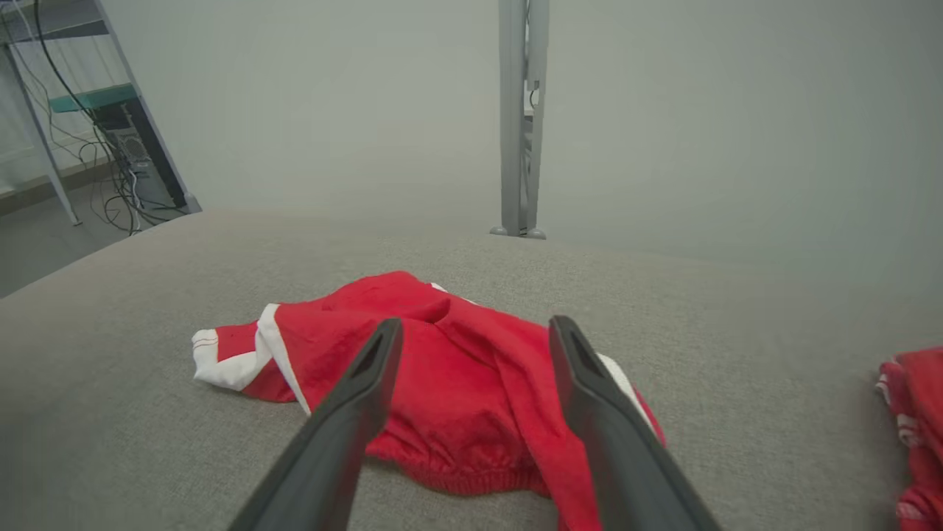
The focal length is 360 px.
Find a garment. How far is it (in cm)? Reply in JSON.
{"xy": [476, 436], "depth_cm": 16.9}
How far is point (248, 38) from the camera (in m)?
0.72
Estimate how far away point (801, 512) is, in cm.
17.4
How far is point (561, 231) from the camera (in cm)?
73.5
